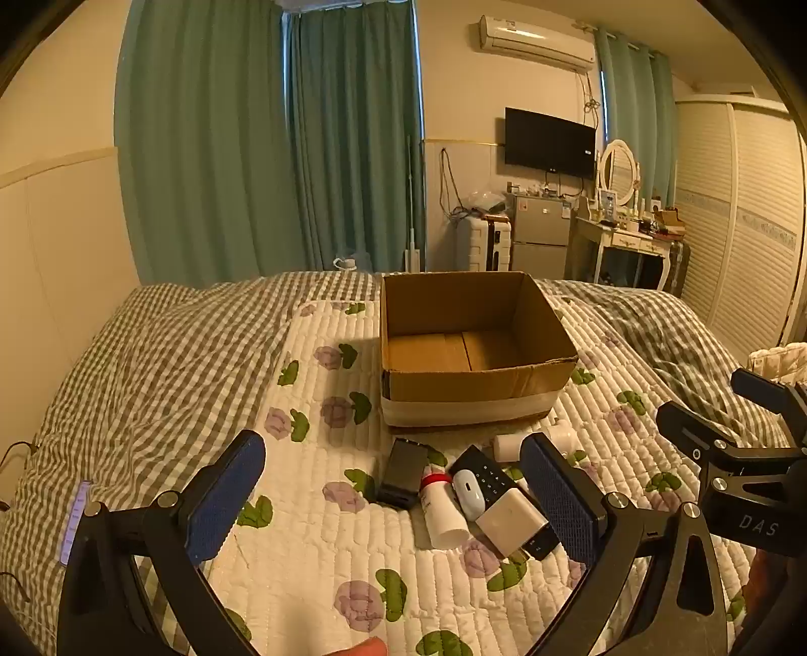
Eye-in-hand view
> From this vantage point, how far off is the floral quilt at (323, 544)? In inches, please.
9.0
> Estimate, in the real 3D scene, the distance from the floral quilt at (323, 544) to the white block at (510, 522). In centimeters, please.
16.8
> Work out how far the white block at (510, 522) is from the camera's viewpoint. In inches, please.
9.2
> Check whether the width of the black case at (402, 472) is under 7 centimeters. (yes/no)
yes
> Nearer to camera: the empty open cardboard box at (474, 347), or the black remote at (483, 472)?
black remote
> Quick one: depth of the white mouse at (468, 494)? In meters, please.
0.261
